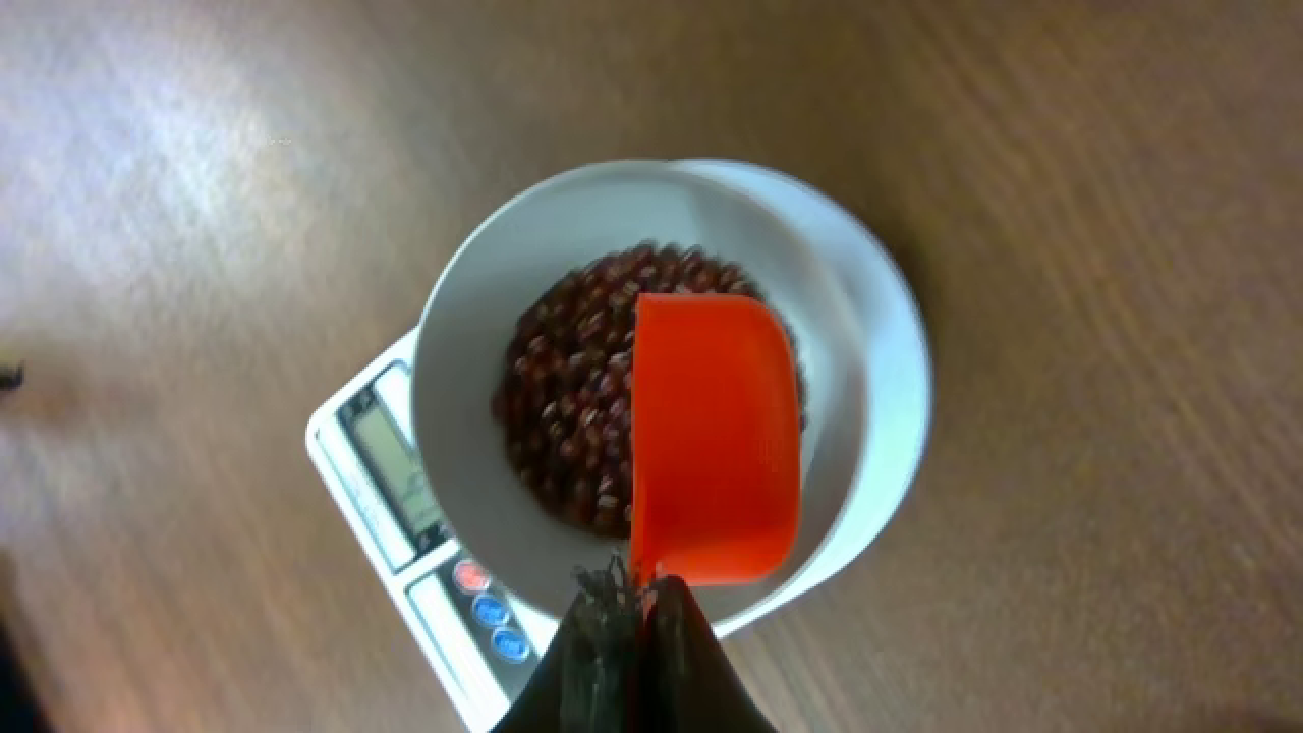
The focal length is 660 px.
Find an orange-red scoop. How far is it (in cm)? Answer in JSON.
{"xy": [717, 410], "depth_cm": 11.1}
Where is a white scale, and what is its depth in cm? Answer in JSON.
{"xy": [481, 634], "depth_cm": 25.0}
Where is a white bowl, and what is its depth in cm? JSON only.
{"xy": [613, 204], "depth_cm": 18.5}
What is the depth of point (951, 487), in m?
0.230
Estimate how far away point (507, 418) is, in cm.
21.2
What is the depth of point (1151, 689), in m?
0.218
